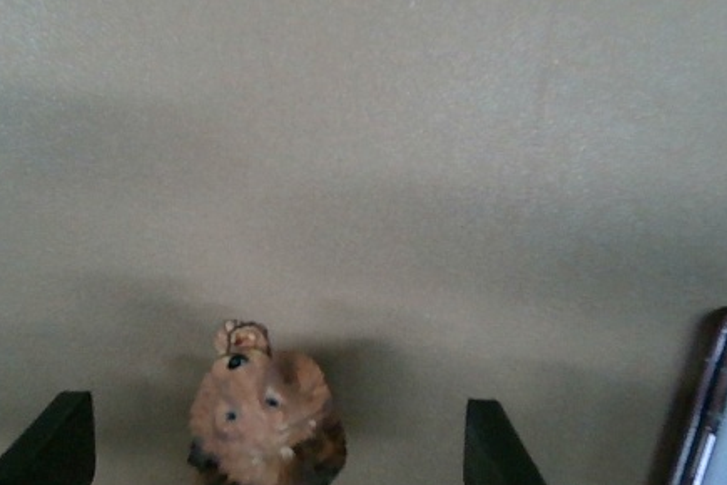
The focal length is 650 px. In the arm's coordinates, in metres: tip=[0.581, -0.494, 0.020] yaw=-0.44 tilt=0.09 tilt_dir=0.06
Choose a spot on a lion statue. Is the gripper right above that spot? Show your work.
Lion statue: pixel (263, 428)
Where the gripper would land: (280, 437)
Error right in the picture ≈ -0.003 m
Error up in the picture ≈ 0.022 m
Picture right, in the arm's axes = (cos(yaw), sin(yaw)) = (cos(-0.44), sin(-0.44)) = (0.905, -0.426)
Picture up, in the arm's axes = (-sin(yaw), cos(yaw)) = (0.426, 0.905)
Move = error right * picture right + error up * picture up = -0.003 * (0.905, -0.426) + 0.022 * (0.426, 0.905) = (0.007, 0.021) m
Target = tip + move = (0.581, -0.494) + (0.007, 0.021) = (0.588, -0.473) m
Distance to move = sqrt(0.007^2 + 0.021^2) = 0.022 m
Lined up (within 0.02 m)? 0.022 >= 0.02, so no
